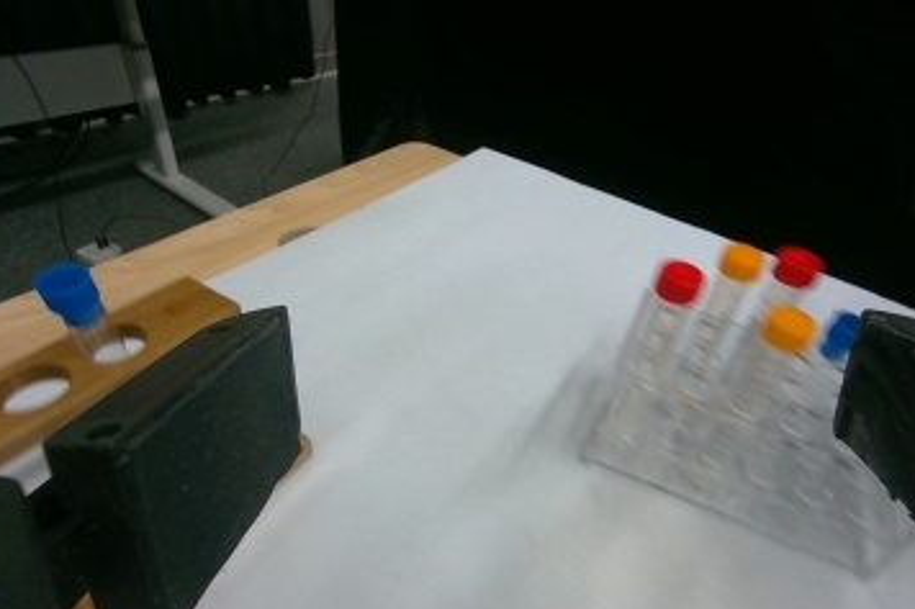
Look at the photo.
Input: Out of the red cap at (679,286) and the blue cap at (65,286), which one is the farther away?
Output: The red cap.
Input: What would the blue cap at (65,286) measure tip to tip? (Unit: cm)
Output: 2.2 centimetres.
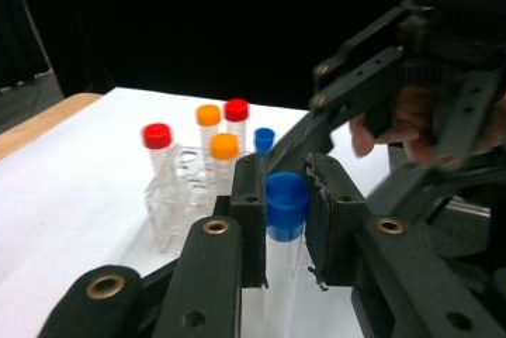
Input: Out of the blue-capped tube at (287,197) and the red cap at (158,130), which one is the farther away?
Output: The red cap.
